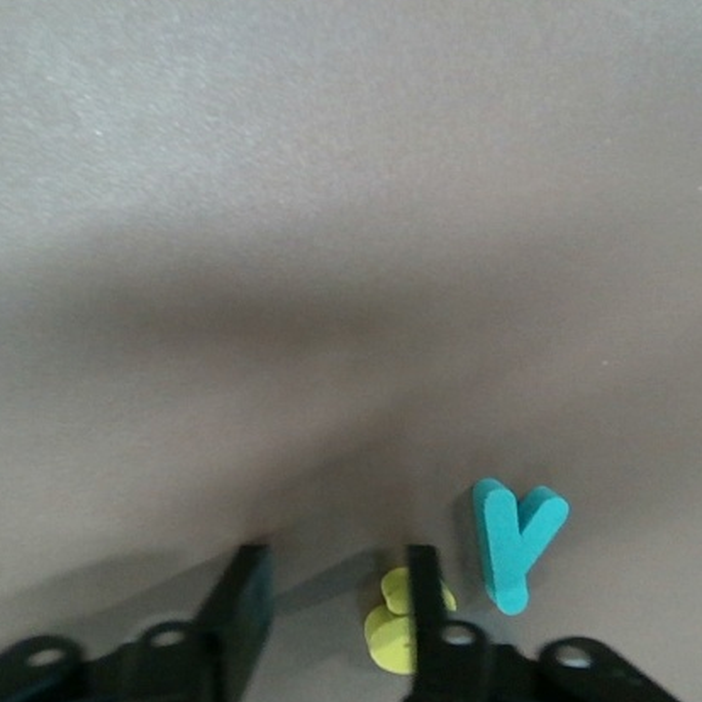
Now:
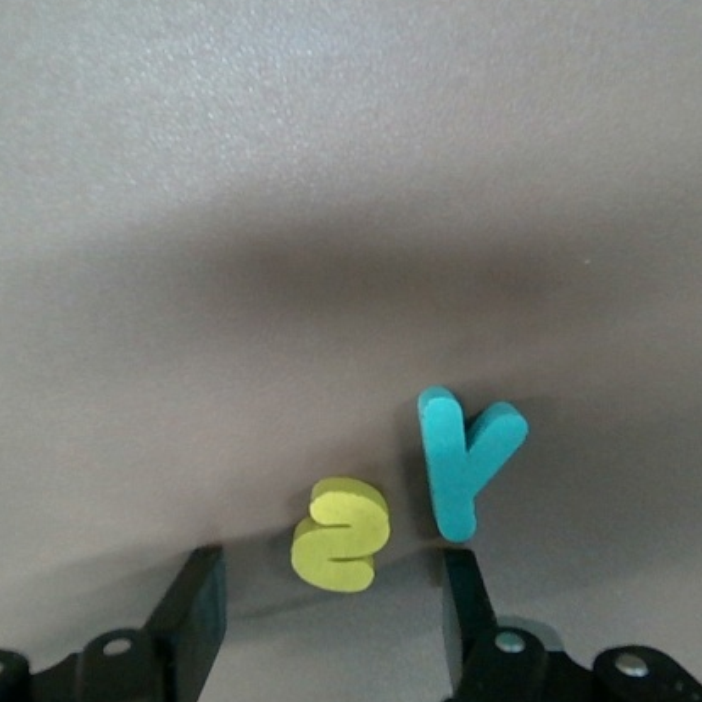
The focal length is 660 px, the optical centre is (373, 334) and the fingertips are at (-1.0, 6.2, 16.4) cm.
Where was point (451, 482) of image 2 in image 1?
[508, 563]
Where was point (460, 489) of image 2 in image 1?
[515, 568]
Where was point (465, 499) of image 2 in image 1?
[519, 576]
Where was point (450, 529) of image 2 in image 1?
[507, 605]
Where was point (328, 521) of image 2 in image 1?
[404, 610]
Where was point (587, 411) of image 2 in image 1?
[610, 487]
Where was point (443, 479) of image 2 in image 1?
[501, 560]
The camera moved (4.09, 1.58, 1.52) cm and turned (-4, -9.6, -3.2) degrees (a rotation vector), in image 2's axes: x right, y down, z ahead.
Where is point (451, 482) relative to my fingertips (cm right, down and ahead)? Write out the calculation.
Same point in image 1: (508, 563)
Lens distortion: small
Corrected for the turn = (508, 563) rotated by (4, 9.6, 3.2) degrees = (612, 532)
Shift in x = 612 − 451 = 161 px
Pixels from centre = 612 − 373 = 239 px
Depth = (focal length × move right − pixels from centre × move ahead) ÷ shift = (660 × 4.09 − 239 × 1.52) ÷ 161 = (2699.4 − 363.28) ÷ 161 = 2336.12 ÷ 161 = 14.5 cm
Right of the camera = (x − centre x) × depth ÷ focal length = (451 − 373) × 14.5 ÷ 660 = 1.7 cm
Down from the camera = (y − centre y) × depth ÷ focal length = (482 − 334) × 14.5 ÷ 660 = 3.3 cm
Offset = (right, down, depth) − fingertips = (1.7, 3.3, 14.5) − (-1.0, 6.2, 16.4) = (2.7, -2.9, -1.9) cm
Would the fingertips close on that exact spot? no
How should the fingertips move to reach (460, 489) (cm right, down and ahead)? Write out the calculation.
Same point in image 1: (515, 568)
Lens distortion: small
Corrected for the turn = (515, 568) rotated by (4, 9.6, 3.2) degrees = (619, 538)
Shift in x = 619 − 460 = 159 px
Pixels from centre = 619 − 373 = 246 px
Depth = (focal length × move right − pixels from centre × move ahead) ÷ shift = (660 × 4.09 − 246 × 1.52) ÷ 159 = (2699.4 − 373.92) ÷ 159 = 2325.48 ÷ 159 = 14.6 cm
Right of the camera = (x − centre x) × depth ÷ focal length = (460 − 373) × 14.6 ÷ 660 = 1.9 cm
Down from the camera = (y − centre y) × depth ÷ focal length = (489 − 334) × 14.6 ÷ 660 = 3.4 cm
Offset = (right, down, depth) − fingertips = (1.9, 3.4, 14.6) − (-1.0, 6.2, 16.4) = (2.9, -2.8, -1.8) cm
Would the fingertips close on that exact spot? no
